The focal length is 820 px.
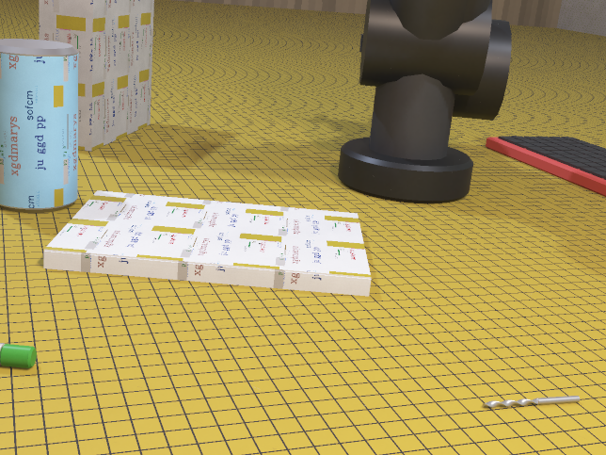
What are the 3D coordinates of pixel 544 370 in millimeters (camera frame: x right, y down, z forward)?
(130, 77, 445)

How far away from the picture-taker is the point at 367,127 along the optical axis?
1.082 metres

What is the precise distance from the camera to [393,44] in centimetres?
71.6

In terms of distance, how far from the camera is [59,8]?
2.570ft

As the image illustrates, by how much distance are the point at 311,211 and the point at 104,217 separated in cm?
16.0

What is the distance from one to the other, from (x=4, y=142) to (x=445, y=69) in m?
0.373

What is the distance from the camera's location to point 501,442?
1.217ft

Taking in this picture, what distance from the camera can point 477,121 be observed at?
1.212 metres

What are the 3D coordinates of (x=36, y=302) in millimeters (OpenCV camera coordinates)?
(-152, 43, 467)

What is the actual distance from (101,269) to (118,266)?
0.037 ft

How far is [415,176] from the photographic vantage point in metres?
0.734

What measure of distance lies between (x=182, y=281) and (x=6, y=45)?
0.725 feet

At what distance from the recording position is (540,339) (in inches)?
19.03

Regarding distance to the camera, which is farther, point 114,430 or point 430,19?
point 430,19

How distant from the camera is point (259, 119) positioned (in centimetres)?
107.0

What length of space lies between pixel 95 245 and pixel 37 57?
0.152 metres

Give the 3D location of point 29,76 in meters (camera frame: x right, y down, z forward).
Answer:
(-0.194, -0.107, 0.585)

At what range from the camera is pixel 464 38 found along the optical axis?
71.2cm

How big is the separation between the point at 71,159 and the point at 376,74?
279 millimetres
